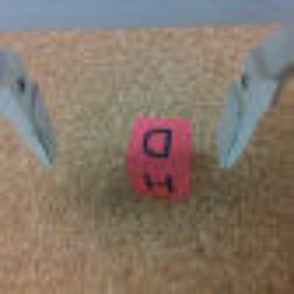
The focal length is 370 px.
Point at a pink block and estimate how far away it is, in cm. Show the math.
Pixel: (159, 159)
Endpoints: (155, 193), (162, 119)
Span in the image = √((162 - 155)² + (193 - 119)²) = 74 px
Actual span ≈ 4.4 cm
Distance from the camera = focal length × actual span / span in the image = 370 × 4.4 / 74 = 22.0 cm
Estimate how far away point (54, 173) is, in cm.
24.9
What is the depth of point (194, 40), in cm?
30.9
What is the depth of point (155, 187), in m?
0.22
